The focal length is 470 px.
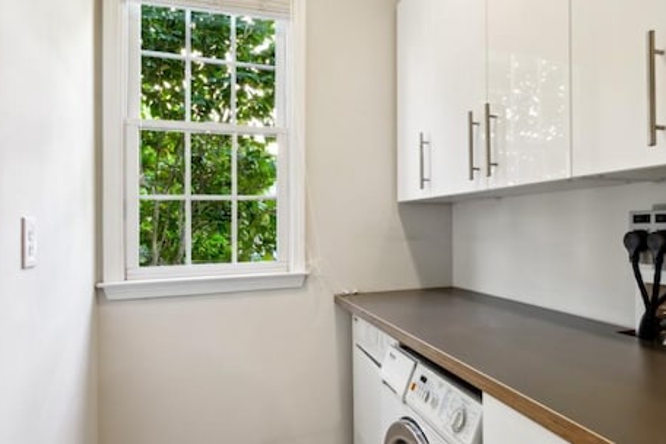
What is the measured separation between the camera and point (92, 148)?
197 cm

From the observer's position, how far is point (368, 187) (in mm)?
2356

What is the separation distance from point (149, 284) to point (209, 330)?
0.33 metres

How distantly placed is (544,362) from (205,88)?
73.3 inches

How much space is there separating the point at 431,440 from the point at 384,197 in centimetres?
133

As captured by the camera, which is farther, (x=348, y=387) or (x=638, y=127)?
(x=348, y=387)

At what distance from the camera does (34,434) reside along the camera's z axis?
4.17 feet

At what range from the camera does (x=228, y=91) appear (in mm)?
2286

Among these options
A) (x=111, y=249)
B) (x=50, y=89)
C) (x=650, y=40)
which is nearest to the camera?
(x=650, y=40)

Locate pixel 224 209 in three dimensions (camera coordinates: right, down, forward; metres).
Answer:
(-0.50, -0.05, 2.25)

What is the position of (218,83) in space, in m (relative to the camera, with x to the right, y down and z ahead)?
(-0.52, -0.64, 2.28)

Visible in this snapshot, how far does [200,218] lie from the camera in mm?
2221

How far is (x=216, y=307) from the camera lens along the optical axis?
215cm

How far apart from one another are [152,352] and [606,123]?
1907 mm

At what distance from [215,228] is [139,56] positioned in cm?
80

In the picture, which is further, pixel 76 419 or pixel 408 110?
pixel 408 110

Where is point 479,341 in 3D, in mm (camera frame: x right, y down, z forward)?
(437, 354, 1343)

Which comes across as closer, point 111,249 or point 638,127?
point 638,127

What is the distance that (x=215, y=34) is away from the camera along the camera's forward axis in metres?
2.27

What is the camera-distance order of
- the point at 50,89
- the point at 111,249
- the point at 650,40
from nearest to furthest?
the point at 650,40
the point at 50,89
the point at 111,249

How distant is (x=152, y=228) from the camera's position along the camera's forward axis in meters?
2.16

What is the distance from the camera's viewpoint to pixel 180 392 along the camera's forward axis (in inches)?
82.4

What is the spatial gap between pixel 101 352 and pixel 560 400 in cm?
182
